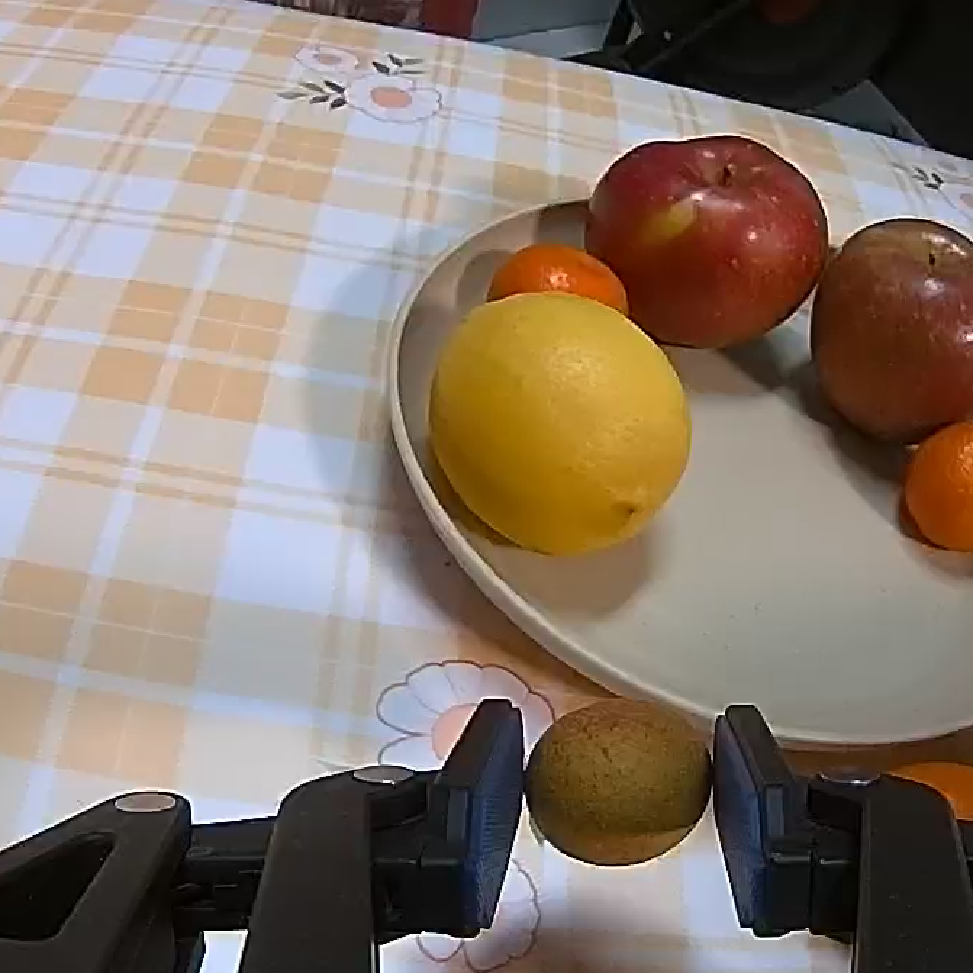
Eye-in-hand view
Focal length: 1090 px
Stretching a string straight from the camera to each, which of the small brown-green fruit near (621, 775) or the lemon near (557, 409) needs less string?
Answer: the small brown-green fruit
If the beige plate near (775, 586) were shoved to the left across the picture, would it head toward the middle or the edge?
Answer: the middle
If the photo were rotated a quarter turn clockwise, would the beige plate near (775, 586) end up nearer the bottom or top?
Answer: bottom
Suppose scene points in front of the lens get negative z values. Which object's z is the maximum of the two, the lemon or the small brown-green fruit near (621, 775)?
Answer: the small brown-green fruit
